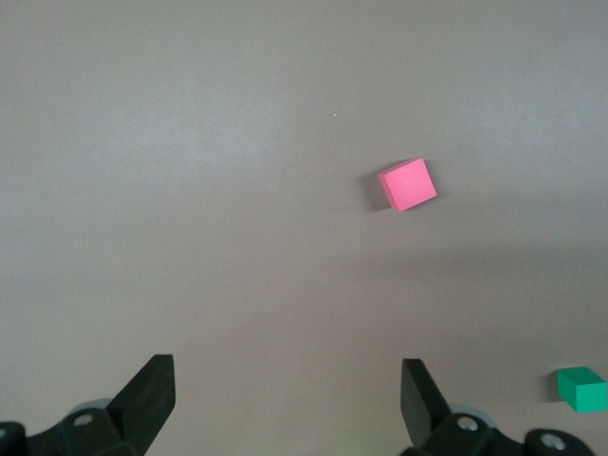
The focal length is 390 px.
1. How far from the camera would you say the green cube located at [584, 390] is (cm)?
The depth is 60 cm.
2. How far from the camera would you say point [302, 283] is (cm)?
The depth is 65 cm.
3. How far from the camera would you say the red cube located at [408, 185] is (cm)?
The depth is 55 cm.
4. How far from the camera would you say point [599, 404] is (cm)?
The depth is 60 cm.
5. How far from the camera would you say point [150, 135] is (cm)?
The depth is 62 cm.
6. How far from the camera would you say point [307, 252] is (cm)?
The depth is 64 cm.
